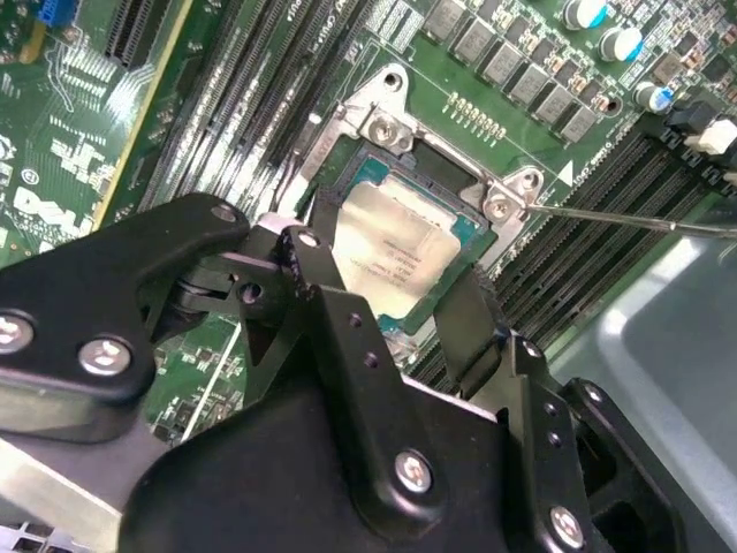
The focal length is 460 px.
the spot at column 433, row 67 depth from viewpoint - 14 cm
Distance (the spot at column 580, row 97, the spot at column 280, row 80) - 9 cm
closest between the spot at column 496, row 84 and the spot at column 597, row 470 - The spot at column 597, row 470
